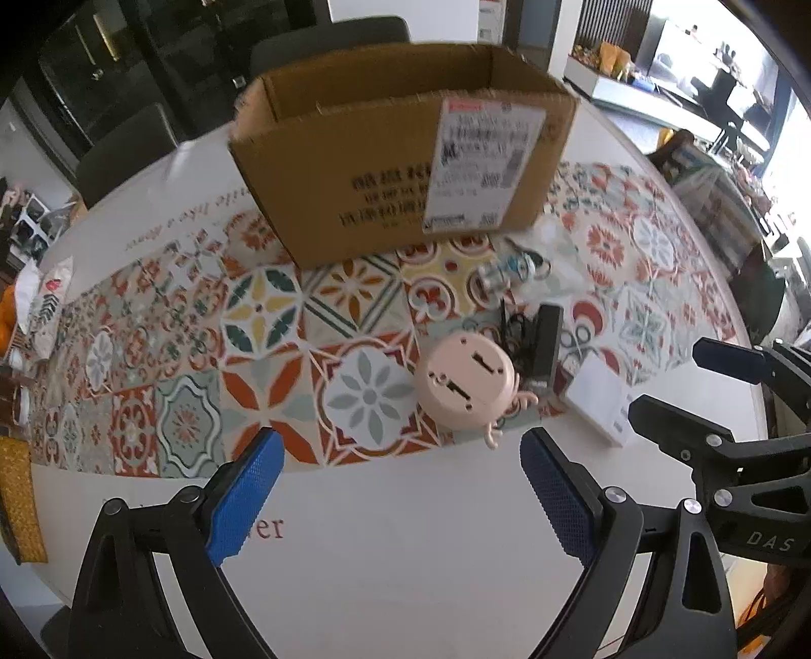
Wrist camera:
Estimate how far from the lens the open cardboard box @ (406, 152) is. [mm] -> Somewhere near 168mm.
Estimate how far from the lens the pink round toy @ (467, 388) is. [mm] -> Somewhere near 195mm.
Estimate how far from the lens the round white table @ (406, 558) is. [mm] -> Somewhere near 190mm.
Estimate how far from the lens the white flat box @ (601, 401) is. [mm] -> Somewhere near 202mm.
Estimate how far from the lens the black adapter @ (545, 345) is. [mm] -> Somewhere near 209mm.
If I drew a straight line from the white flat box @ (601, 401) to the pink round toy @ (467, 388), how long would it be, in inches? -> Around 4.4in.
